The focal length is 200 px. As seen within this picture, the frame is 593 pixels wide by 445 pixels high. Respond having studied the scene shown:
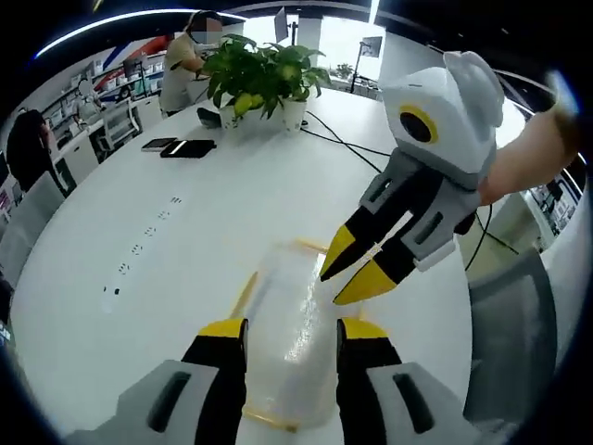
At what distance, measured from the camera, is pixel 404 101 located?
0.079m

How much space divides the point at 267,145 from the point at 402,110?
462mm

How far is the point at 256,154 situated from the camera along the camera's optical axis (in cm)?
46.3

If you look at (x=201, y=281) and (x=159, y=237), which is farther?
(x=159, y=237)

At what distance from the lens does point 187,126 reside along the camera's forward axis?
616mm

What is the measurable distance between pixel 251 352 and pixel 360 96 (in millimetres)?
1761

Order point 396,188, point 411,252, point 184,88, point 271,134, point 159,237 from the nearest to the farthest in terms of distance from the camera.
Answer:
point 411,252 → point 396,188 → point 159,237 → point 271,134 → point 184,88

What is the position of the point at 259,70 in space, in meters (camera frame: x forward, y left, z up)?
(0.365, 0.083, 0.396)

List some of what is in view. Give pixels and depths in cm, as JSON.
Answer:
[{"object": "container", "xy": [292, 334], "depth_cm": 20.8}, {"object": "white table", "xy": [204, 213], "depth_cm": 32.1}]

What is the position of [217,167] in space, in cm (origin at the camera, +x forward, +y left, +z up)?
(41.7, 17.8, 14.5)

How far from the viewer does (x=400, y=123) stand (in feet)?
0.328

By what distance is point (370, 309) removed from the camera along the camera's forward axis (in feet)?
0.761

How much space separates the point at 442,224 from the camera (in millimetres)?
96

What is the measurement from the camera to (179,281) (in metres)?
0.235

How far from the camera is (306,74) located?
423 mm

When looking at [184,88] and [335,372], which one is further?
[184,88]

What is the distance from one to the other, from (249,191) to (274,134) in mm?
282

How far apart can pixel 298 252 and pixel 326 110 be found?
79.6cm
